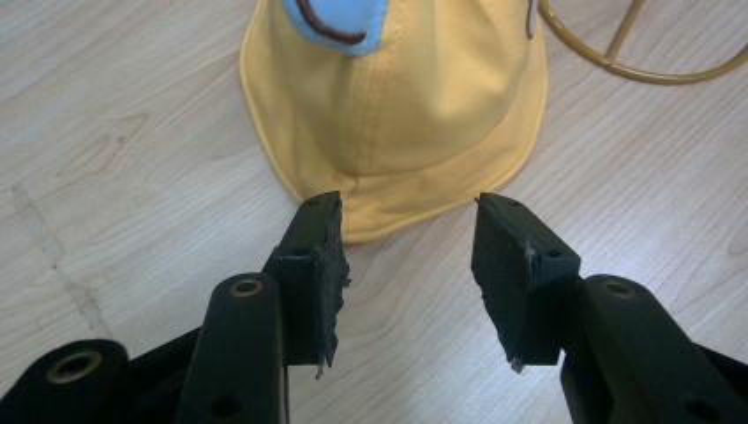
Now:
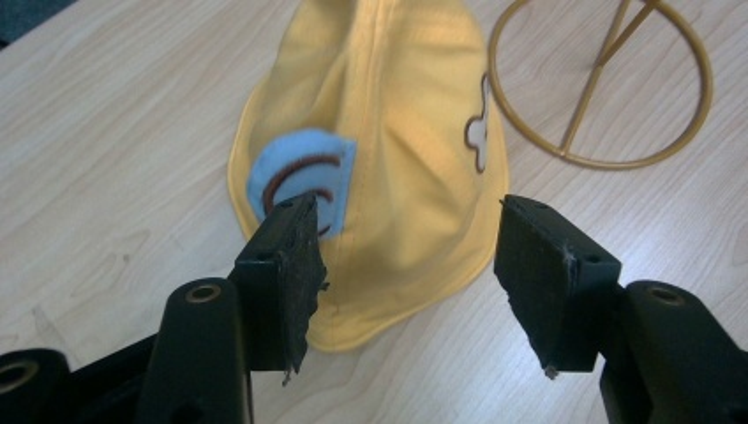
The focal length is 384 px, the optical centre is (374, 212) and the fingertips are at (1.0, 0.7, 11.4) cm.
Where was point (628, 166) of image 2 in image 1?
[680, 81]
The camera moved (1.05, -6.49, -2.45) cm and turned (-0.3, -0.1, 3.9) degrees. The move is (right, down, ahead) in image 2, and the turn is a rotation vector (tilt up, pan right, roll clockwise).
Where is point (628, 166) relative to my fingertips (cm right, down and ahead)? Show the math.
Same point in image 1: (680, 81)
Lens distortion: small
Without the rotation = (680, 81) rotated by (0.3, 0.1, -3.9) degrees = (672, 58)
Disparity in y = 58 - 166 = -108 px
Pixels from centre = 58 - 212 = -154 px
Depth = (focal length × move down - pixels from centre × move ahead) / disparity = (384 × (-6.49) - (-154) × (-2.45)) / (-108) = (-2492.16 - 377.3) / (-108) = -2869.46 / (-108) = 26.6 cm
Right of the camera ≈ 17.8 cm
Down from the camera ≈ -3.2 cm
Offset = (right, down, depth) - fingertips = (17.8, -3.2, 26.6) - (1.0, 0.7, 11.4) = (16.8, -3.9, 15.2) cm
Between the fingers? no
